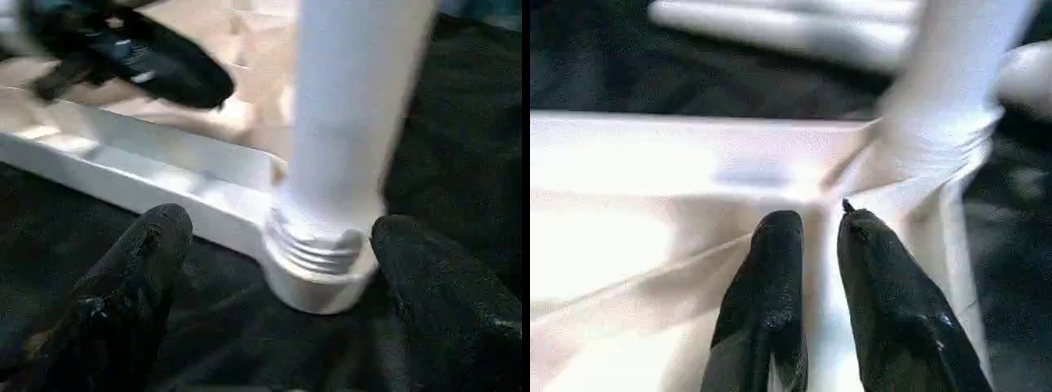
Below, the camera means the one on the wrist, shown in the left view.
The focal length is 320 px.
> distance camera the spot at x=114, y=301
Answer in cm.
7.0 centimeters
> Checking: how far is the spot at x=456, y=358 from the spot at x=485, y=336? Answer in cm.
0.8 centimeters
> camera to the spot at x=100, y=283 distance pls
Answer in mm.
73 millimeters
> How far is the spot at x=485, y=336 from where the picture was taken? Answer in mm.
58 millimeters
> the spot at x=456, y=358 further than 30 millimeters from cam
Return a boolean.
True
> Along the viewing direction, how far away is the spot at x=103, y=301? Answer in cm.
6.8 centimeters
